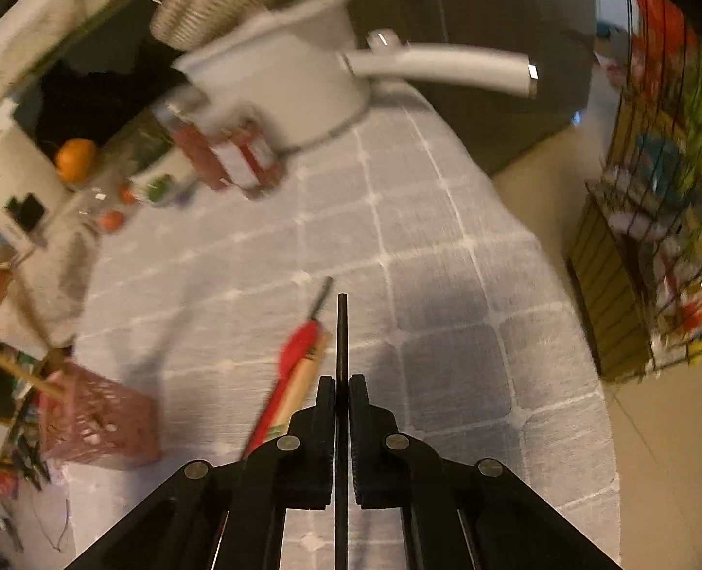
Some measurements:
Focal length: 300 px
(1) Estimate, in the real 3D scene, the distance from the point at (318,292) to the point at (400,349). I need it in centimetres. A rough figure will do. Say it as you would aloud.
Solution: Eight centimetres.
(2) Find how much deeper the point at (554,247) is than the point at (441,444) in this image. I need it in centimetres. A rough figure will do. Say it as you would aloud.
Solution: Thirty-eight centimetres.
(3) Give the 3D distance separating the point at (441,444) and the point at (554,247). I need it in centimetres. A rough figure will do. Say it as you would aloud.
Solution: Fifty-seven centimetres.
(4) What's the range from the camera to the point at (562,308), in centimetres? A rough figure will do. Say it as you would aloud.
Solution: Eighteen centimetres.
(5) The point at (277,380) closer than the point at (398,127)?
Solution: Yes.
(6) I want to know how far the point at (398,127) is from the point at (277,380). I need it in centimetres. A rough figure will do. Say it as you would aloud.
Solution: Thirty-one centimetres.
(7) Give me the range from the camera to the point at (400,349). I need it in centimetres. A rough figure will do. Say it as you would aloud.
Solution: Twenty centimetres.
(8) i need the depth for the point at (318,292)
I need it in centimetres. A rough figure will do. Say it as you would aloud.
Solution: Twenty-four centimetres.
